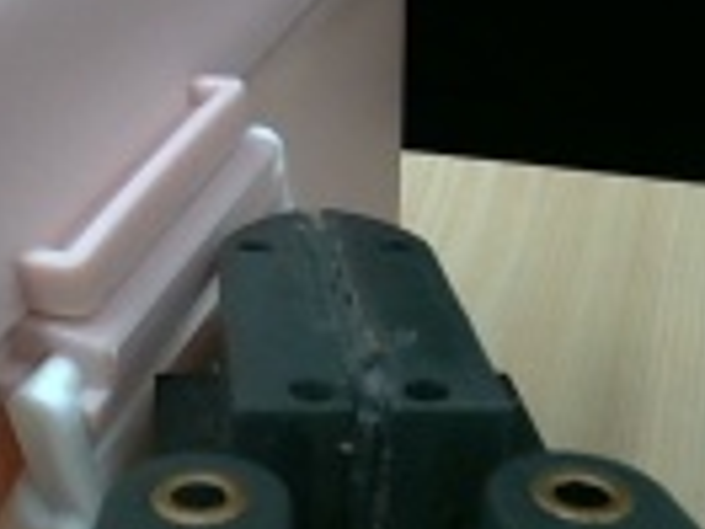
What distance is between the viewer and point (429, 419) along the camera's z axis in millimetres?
79

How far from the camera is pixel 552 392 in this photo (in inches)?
10.65

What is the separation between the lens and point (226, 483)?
71 millimetres

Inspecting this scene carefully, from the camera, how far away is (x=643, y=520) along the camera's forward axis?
71 millimetres

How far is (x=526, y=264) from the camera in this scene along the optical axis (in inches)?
12.19

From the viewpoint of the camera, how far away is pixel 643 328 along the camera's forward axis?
0.941ft

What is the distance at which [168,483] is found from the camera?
7.1 centimetres

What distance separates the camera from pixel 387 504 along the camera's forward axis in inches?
3.14

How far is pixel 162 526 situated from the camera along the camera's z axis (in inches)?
2.64
